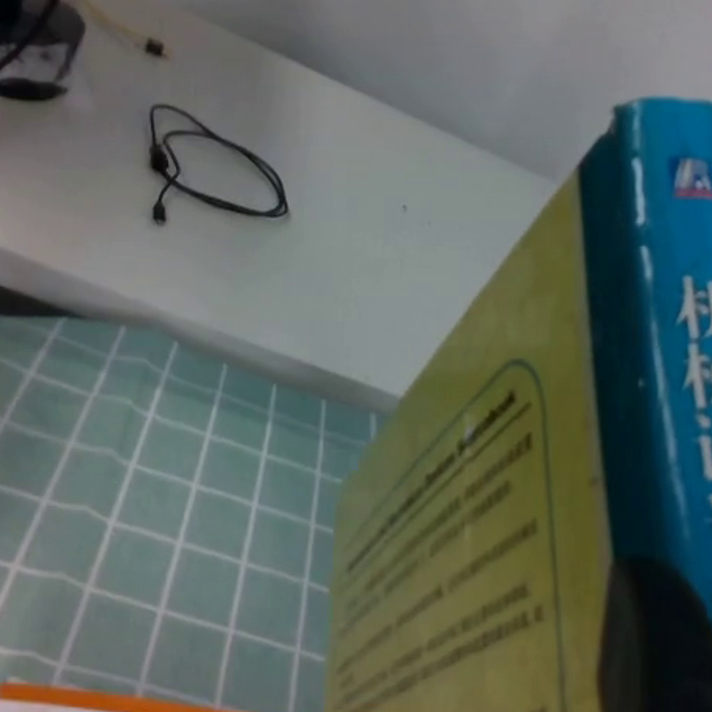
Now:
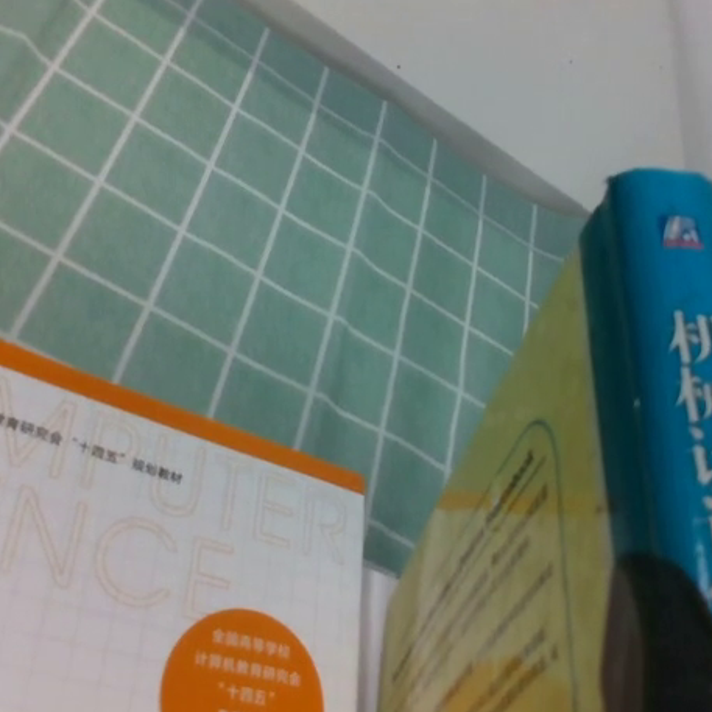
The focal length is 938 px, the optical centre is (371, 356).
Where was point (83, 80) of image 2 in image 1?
[151, 472]
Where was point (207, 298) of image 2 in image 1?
[271, 623]
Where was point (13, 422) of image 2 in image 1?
out of view
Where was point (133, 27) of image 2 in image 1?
[179, 418]
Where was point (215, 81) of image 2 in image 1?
[246, 442]
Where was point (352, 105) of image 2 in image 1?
[351, 429]
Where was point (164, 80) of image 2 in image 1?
[208, 453]
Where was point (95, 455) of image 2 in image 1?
out of view
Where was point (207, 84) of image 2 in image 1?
[240, 447]
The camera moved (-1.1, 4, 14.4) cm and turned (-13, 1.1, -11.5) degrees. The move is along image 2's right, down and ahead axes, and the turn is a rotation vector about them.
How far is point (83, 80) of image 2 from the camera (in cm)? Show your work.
Match in image 1: (151, 472)
Lens distortion: small
Without the rotation = (151, 472) rotated by (13, -1.1, 11.5) degrees = (134, 211)
Shift in y = 211 - 80 = 131 px
Pixels from centre = 211 - 356 = -145 px
Depth = (focal length * move down - pixels from centre * move ahead) / shift = (938 * 4 - (-145) * 14.4) / 131 = (3752 - (-2088)) / 131 = 5840 / 131 = 44.6 cm
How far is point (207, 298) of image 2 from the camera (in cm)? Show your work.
Match in image 1: (271, 623)
Lens distortion: small
Without the rotation = (271, 623) rotated by (13, -1.1, 11.5) degrees = (228, 379)
Shift in y = 379 - 298 = 81 px
Pixels from centre = 379 - 356 = 23 px
Depth = (focal length * move down - pixels from centre * move ahead) / shift = (938 * 4 - 23 * 14.4) / 81 = (3752 - 331.2) / 81 = 3420.8 / 81 = 42.2 cm
